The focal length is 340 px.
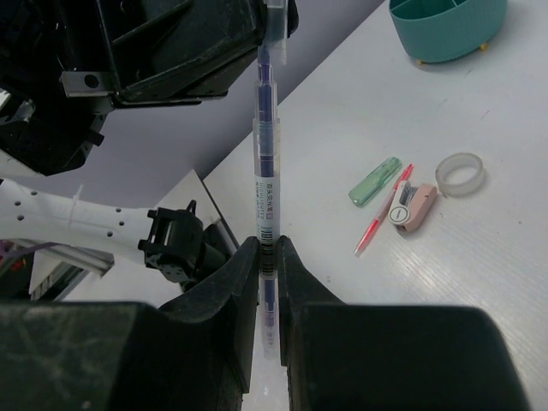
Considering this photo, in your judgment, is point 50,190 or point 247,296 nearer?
point 247,296

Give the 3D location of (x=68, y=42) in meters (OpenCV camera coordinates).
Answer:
(-0.096, -0.073, 0.151)

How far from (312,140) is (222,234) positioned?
22.9 cm

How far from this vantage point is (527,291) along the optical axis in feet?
1.029

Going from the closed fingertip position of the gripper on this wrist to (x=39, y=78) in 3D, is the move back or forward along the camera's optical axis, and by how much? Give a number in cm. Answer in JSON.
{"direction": "forward", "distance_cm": 7.1}

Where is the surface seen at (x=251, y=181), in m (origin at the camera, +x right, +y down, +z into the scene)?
(-0.056, -0.040, 0.632)

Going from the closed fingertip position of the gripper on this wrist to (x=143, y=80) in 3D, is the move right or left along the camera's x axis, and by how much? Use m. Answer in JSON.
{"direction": "left", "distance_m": 0.052}

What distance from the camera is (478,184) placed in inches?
15.22

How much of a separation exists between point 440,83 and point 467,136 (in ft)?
0.380

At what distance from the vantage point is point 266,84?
0.115m

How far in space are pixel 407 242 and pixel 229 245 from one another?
298 mm

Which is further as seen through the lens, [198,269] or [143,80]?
[198,269]

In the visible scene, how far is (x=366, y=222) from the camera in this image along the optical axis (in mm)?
450

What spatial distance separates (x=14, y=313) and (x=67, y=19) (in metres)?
0.166

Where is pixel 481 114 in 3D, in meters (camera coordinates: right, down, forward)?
(0.262, -0.116, 0.435)

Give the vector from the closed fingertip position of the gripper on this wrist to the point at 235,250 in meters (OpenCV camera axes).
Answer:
(-0.072, 0.060, 0.415)

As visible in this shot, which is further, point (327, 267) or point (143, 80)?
point (327, 267)

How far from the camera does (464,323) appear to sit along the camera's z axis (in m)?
0.033

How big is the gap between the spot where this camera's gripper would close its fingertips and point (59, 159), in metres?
0.213

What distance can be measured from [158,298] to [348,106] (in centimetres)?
48.2

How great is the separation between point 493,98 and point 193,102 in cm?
42.2

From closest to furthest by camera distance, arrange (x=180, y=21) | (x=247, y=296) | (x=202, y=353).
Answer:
(x=202, y=353), (x=247, y=296), (x=180, y=21)

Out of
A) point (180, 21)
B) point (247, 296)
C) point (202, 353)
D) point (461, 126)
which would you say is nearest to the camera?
point (202, 353)

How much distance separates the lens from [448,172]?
419 mm

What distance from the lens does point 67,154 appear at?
0.260 meters

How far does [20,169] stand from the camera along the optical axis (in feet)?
0.922

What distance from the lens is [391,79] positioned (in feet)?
1.839
